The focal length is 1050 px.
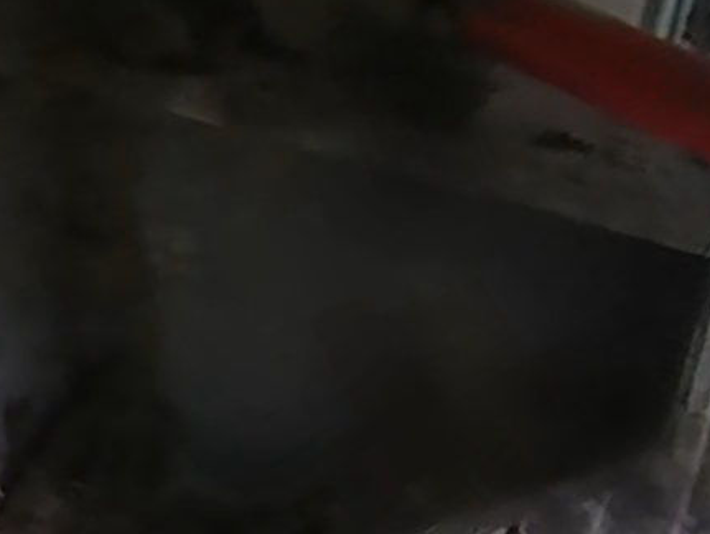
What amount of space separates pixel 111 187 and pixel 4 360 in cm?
11.1

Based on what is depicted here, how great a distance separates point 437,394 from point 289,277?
0.324 ft

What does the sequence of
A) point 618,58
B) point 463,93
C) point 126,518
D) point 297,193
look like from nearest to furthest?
1. point 618,58
2. point 463,93
3. point 297,193
4. point 126,518

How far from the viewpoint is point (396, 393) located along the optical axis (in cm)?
55.0

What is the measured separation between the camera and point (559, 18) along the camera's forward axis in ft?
1.33

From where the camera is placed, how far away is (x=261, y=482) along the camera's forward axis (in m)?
0.60

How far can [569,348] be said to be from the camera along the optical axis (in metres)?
0.50

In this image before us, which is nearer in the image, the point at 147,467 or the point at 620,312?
the point at 620,312

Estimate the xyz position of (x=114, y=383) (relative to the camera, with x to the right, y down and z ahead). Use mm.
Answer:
(-143, 69, 619)

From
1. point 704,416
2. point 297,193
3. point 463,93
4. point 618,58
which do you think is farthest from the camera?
point 704,416

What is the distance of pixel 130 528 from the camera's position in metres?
0.61

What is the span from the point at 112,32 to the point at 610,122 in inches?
8.11

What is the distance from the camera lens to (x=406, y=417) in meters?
0.56

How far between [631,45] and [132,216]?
0.981 ft

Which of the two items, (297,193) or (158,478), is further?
(158,478)

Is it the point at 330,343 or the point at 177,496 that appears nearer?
the point at 330,343

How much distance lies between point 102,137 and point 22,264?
81mm

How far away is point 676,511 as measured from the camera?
202.2 cm

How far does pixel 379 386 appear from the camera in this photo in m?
0.55

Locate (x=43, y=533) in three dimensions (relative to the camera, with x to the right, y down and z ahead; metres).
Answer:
(-0.179, 0.153, 0.597)

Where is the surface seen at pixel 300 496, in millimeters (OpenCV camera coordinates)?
(-31, 130, 592)

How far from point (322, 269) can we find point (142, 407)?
15.8 centimetres

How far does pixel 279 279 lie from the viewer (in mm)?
557
